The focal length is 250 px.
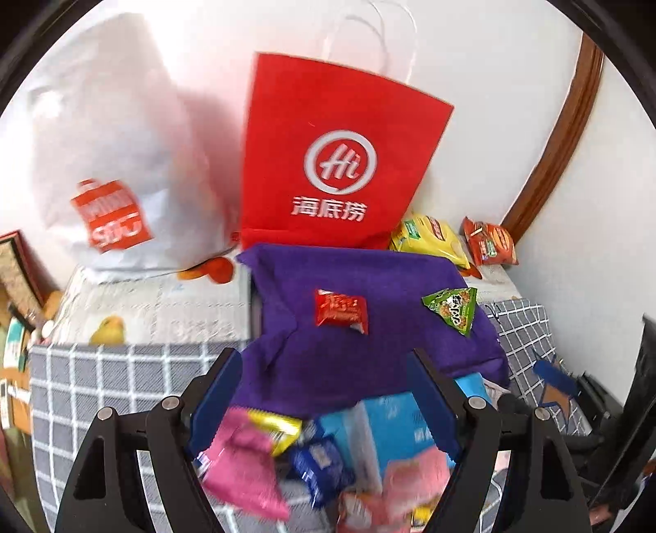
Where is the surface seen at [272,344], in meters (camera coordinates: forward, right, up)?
(0.246, -0.051, -0.060)

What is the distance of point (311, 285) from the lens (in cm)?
33.2

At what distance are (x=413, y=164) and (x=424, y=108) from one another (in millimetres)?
77

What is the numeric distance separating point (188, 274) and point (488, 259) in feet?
1.93

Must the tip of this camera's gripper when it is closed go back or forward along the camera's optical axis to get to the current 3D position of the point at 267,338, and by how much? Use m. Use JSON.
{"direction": "forward", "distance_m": 0.112}

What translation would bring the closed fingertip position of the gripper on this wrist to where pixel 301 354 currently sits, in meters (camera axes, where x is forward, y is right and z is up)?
(0.135, -0.023, -0.041)

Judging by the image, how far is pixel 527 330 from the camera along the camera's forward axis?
15.18 inches

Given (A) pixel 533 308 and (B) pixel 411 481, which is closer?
(B) pixel 411 481

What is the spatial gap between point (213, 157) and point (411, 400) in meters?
0.39

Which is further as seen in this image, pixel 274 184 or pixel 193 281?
pixel 193 281

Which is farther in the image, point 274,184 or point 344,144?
point 274,184

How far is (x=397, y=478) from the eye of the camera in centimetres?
13.5

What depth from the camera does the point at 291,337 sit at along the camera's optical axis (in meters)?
0.28

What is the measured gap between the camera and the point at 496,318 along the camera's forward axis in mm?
379

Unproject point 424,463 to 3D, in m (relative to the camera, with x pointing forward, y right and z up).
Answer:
(0.141, 0.075, -0.132)

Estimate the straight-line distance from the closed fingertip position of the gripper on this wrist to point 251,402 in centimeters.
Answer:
10.7

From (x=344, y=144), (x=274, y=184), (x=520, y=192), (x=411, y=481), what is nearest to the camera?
(x=411, y=481)

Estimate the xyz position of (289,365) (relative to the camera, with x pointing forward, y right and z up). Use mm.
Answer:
(253, -36, -84)

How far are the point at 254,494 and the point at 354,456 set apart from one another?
0.335ft

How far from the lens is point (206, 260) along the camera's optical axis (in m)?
0.33

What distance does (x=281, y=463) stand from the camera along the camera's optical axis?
188 millimetres

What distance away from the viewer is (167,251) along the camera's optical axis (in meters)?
0.26

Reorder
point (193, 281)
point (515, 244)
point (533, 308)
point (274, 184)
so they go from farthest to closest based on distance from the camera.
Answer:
point (515, 244) → point (533, 308) → point (193, 281) → point (274, 184)

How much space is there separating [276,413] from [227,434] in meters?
0.05

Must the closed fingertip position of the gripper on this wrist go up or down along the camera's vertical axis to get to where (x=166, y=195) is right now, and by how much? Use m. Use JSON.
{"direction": "up", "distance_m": 0.122}

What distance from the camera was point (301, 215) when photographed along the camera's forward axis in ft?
1.03

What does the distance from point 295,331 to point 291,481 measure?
165mm
